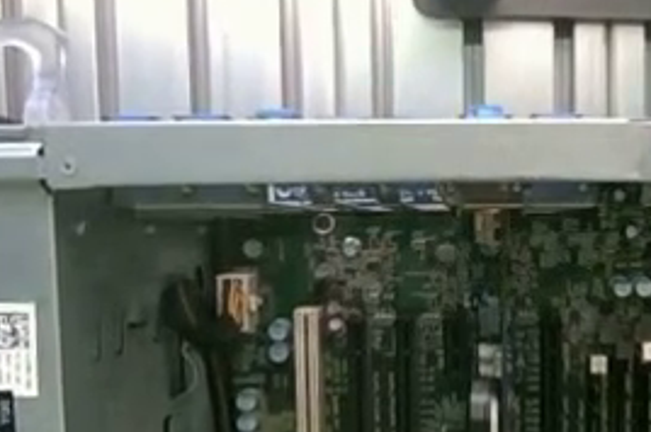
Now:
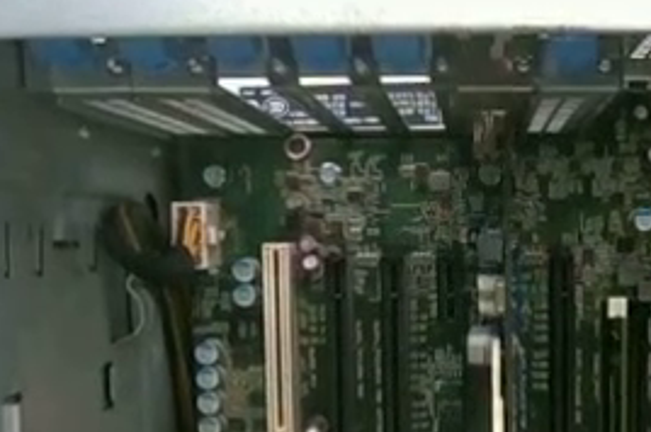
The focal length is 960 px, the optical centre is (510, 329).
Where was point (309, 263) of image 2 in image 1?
[334, 324]
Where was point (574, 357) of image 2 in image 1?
[562, 404]
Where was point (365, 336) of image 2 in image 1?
[381, 385]
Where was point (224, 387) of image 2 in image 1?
[261, 429]
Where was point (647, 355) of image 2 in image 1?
[624, 403]
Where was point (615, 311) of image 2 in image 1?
[597, 368]
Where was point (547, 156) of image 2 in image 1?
[539, 231]
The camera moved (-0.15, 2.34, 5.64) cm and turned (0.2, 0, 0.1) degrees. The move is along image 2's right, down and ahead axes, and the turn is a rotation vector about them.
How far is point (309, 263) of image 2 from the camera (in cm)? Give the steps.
Match in image 1: (334, 324)
Lens distortion: small
With the camera's turn undone = (334, 324) rotated by (-0.2, 0, -0.1) degrees = (334, 328)
Parallax in y = 328 - 263 = 65 px
Pixels from centre = 328 - 329 = -1 px
Depth = (focal length × move down - pixels from centre × move ahead) / parallax = (960 × 2.34 - (-1) × 5.64) / 65 = (2246.4 - (-5.64)) / 65 = 2252.04 / 65 = 34.6 cm
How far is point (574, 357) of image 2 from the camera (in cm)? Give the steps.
Match in image 1: (562, 404)
Lens distortion: small
With the camera's turn undone = (562, 404) rotated by (-0.2, 0, -0.1) degrees = (562, 407)
Parallax in y = 407 - 357 = 50 px
Pixels from centre = 407 - 329 = 78 px
Depth = (focal length × move down - pixels from centre × move ahead) / parallax = (960 × 2.34 - 78 × 5.64) / 50 = (2246.4 - 439.92) / 50 = 1806.48 / 50 = 36.1 cm
